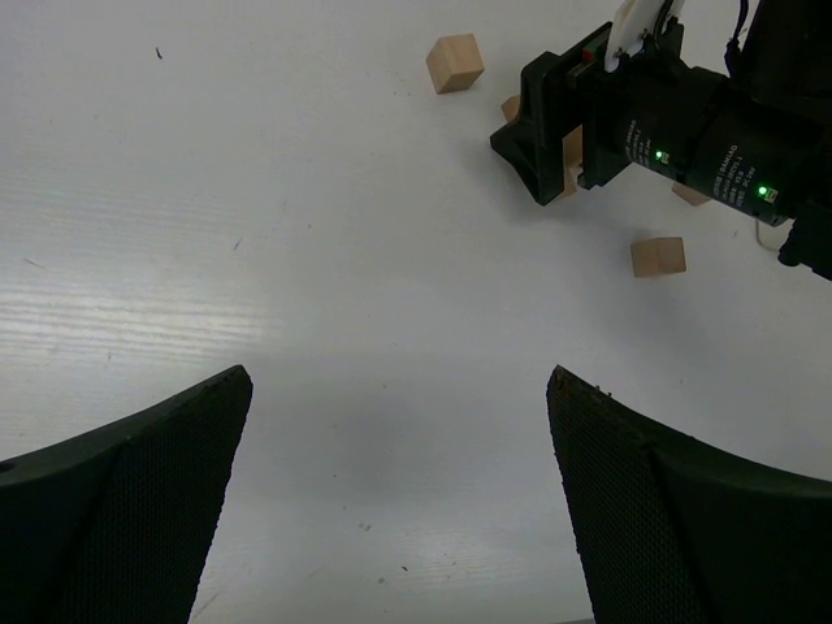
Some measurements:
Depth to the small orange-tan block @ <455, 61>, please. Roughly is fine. The camera is 15 in from the small orange-tan block @ <455, 61>.
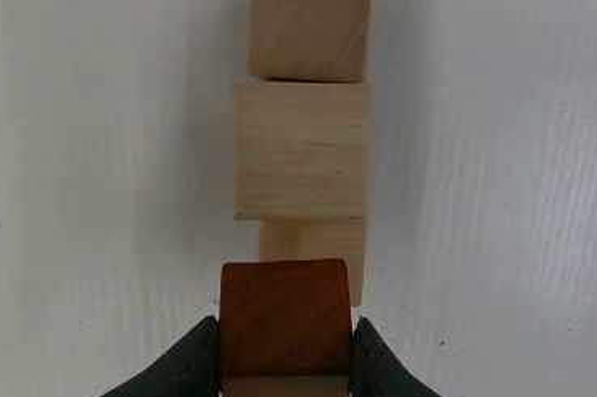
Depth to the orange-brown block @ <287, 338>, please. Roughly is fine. The camera is 5 in from the orange-brown block @ <287, 338>.
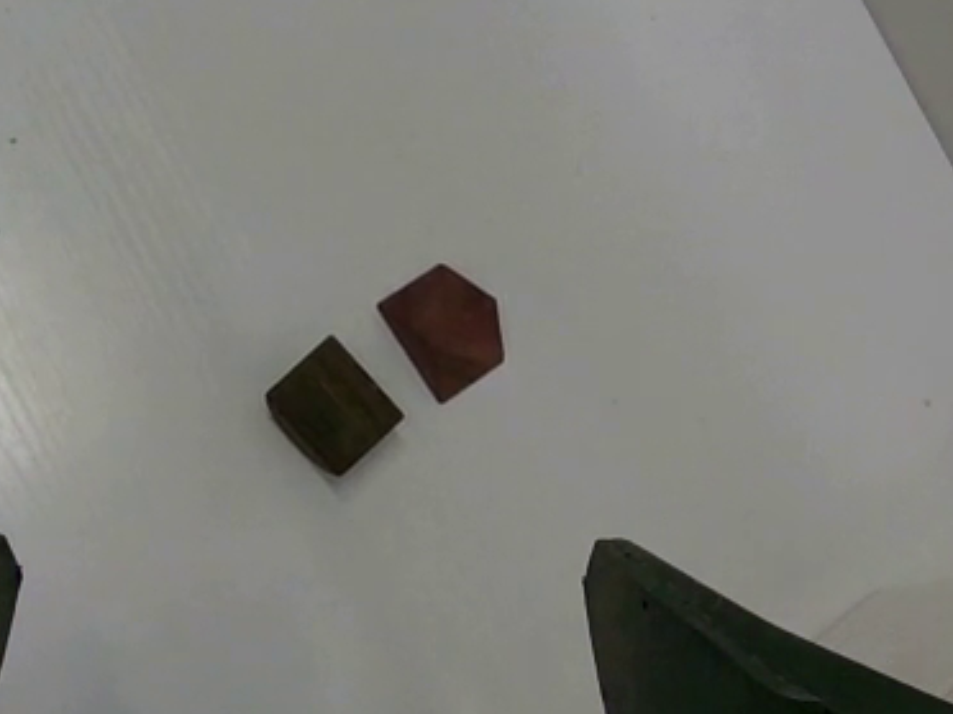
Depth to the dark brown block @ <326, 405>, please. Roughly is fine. The camera is 12 in from the dark brown block @ <326, 405>.
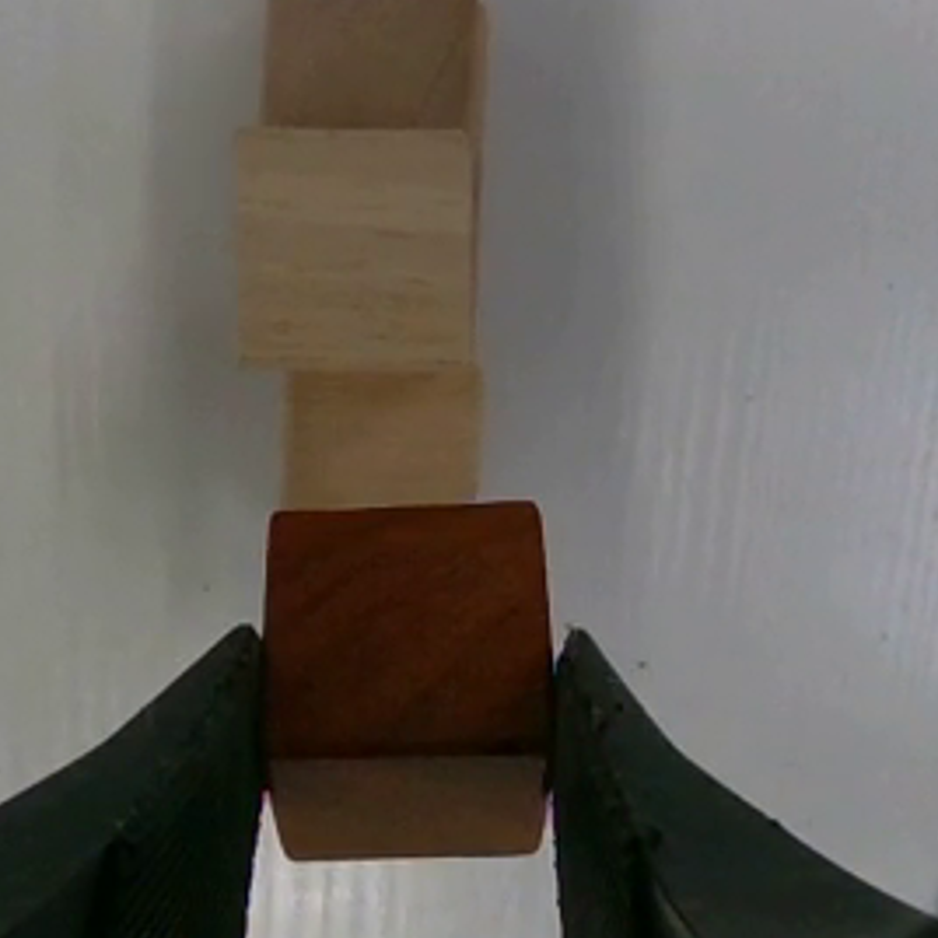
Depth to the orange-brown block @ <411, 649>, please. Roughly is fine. The camera is 6 in from the orange-brown block @ <411, 649>.
